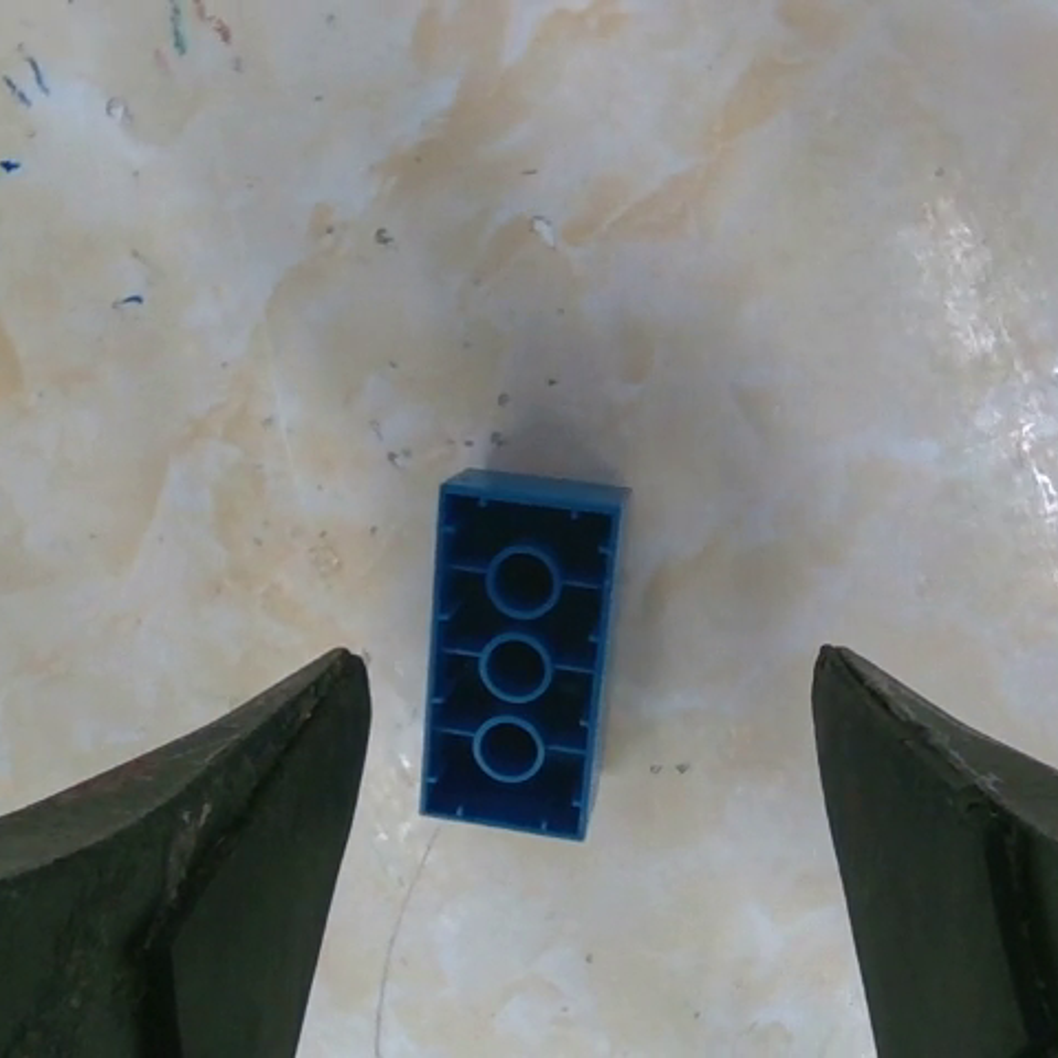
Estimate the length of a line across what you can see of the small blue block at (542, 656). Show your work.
True size ≈ 3.1 cm
Edge pixels: (432, 644), (605, 663)
Size in the image = sqrt((605 - 432)^2 + (663 - 644)^2) = 174 px
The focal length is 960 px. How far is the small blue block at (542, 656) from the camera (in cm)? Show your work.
Depth = focal length * true size / size in the image = 960 * 3.1 / 174 = 17.1 cm
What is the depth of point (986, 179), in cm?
16.3
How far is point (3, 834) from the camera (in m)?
0.078
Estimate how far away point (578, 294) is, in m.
0.175
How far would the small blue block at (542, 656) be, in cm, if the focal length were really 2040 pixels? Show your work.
Depth = focal length * true size / size in the image = 2040 * 3.1 / 174 = 36.3 cm
